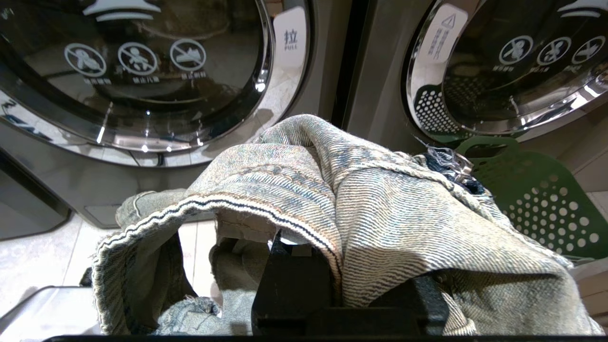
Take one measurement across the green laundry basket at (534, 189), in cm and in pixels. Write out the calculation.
Actual size ≈ 32.6 cm
Edges: (492, 137), (589, 258)
Size in pixels = √((589 − 492)² + (258 − 137)²) = 155 px
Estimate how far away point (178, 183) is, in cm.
73.6
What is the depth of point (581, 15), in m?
0.497
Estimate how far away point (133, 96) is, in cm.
52.0
